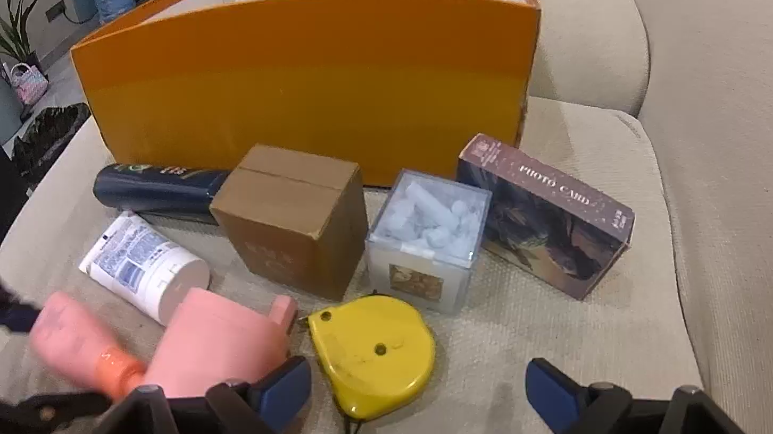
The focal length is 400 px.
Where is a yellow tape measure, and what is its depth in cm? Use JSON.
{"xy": [373, 343], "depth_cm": 15.9}
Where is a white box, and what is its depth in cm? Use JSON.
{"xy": [424, 240], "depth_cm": 15.9}
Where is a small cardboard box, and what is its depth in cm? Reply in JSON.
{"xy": [291, 211], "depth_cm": 14.8}
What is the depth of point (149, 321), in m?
0.177
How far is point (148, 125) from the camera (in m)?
0.196
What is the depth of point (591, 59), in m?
0.337
